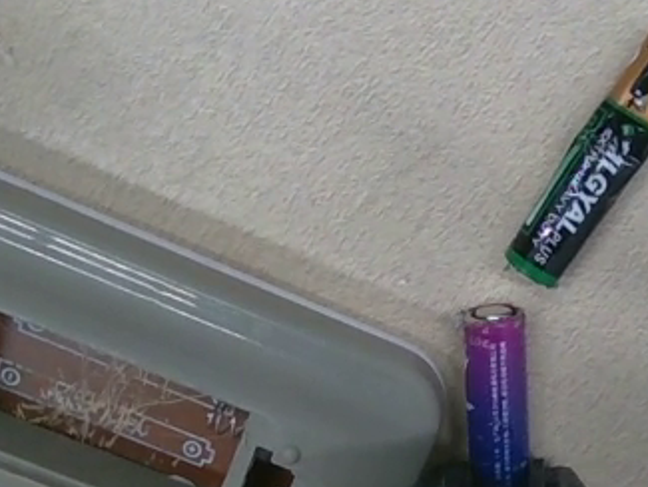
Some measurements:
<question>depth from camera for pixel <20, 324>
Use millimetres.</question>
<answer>Roughly 140 millimetres</answer>
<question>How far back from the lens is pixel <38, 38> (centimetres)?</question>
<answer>Roughly 14.8 centimetres</answer>
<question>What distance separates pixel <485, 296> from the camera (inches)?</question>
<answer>Roughly 5.6 inches</answer>
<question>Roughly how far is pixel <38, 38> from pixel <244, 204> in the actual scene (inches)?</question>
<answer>Roughly 1.5 inches</answer>
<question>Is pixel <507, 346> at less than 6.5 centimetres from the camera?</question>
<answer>Nope</answer>
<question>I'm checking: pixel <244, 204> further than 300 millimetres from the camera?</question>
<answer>Nope</answer>
